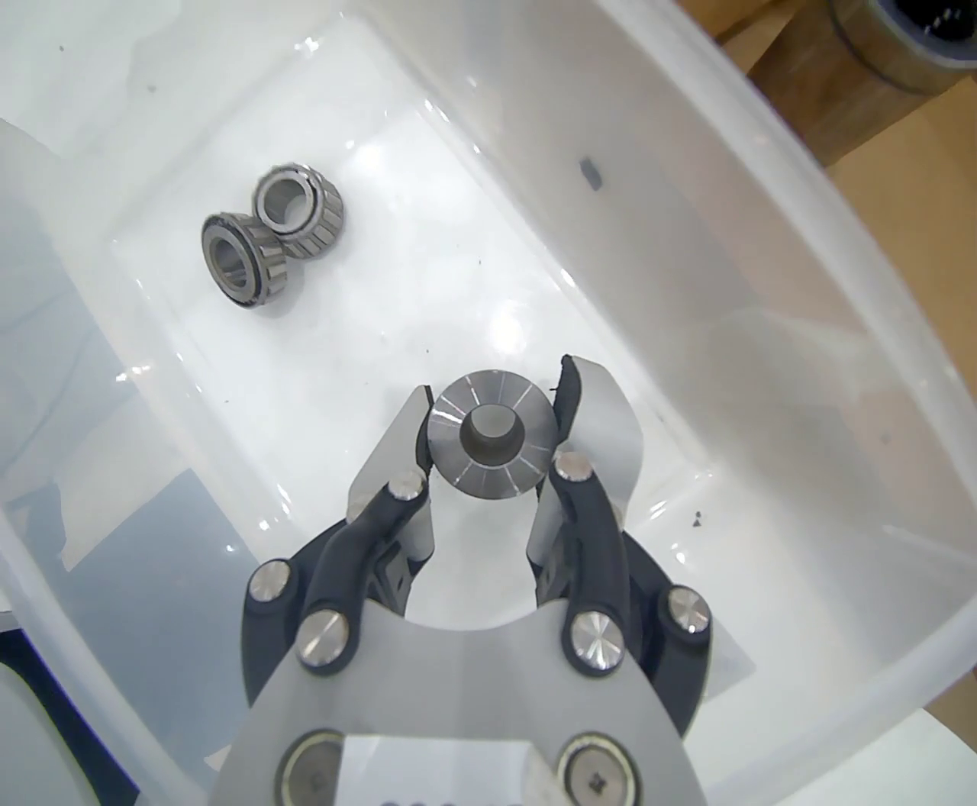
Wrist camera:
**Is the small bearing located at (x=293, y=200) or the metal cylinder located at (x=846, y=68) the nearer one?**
metal cylinder

